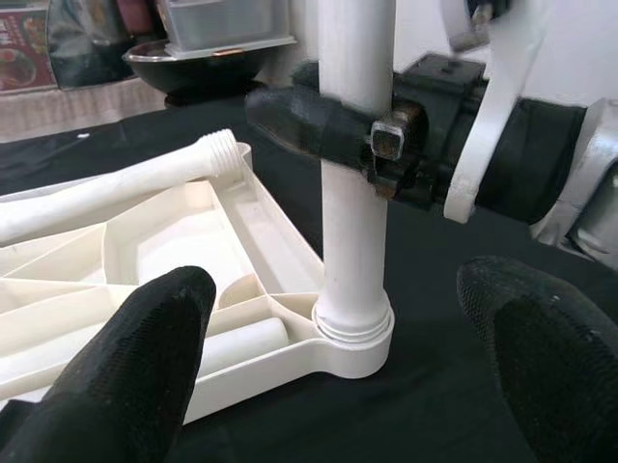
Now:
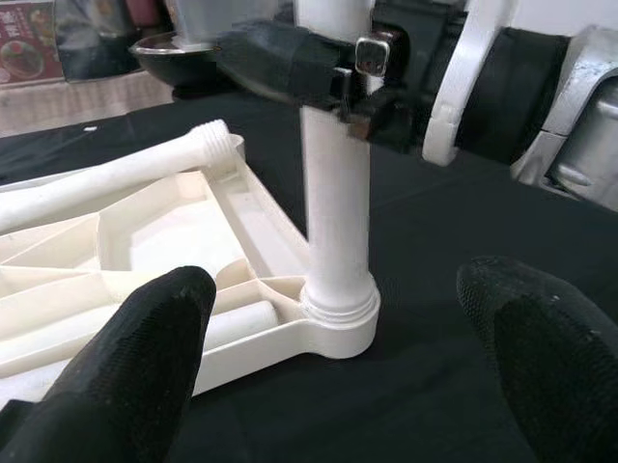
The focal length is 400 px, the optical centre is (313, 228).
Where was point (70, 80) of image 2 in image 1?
[63, 87]
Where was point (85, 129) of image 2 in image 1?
[78, 136]
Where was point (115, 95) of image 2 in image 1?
[108, 102]
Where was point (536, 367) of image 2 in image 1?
on the gripper
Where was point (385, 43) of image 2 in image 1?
moved
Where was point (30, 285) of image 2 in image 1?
[37, 299]
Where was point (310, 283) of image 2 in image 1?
[322, 300]
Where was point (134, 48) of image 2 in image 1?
[127, 56]
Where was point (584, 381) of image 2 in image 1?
on the gripper
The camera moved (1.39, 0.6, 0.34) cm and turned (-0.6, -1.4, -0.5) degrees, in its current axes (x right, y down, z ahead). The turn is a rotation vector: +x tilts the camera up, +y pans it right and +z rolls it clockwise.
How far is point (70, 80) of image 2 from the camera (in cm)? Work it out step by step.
Match in image 1: (63, 87)
Lens distortion: small
Corrected for the turn = (63, 87) rotated by (0.6, 1.4, 0.5) degrees = (77, 82)
Disparity in x = 77 - 70 = 7 px, too small to triangulate
Estimated depth ≈ 99.9 cm
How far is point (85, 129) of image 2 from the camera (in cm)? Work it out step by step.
Match in image 1: (78, 136)
Lens distortion: small
Corrected for the turn = (78, 136) rotated by (0.6, 1.4, 0.5) degrees = (91, 131)
Disparity in x = 91 - 85 = 6 px, too small to triangulate
Estimated depth ≈ 67.9 cm
